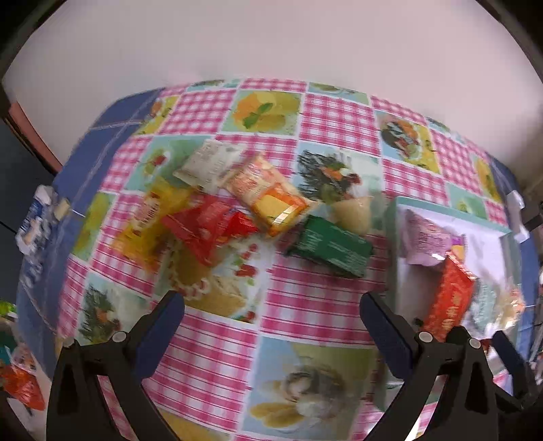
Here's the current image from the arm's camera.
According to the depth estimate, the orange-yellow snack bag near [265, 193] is 0.19 metres from the camera.
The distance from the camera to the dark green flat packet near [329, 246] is 0.18 metres.
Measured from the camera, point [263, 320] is 0.18 metres away.
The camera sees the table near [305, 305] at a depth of 0.19 metres.
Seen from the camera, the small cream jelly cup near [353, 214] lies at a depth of 0.19 metres.
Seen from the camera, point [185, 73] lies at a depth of 0.33 metres.
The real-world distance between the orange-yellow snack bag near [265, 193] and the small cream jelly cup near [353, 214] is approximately 0.09 metres.
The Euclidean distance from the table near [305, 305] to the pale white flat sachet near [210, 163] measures 0.19 metres.
